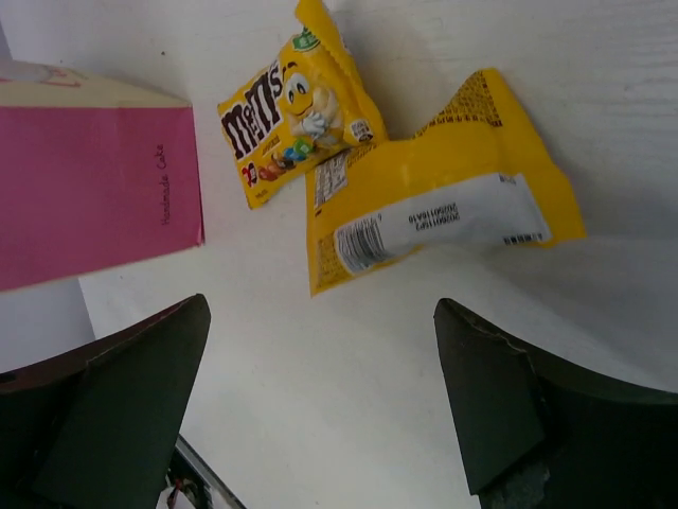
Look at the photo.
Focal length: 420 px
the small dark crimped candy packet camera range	Not in the image
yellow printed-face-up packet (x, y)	(297, 117)
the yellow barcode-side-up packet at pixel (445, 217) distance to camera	12.3 cm
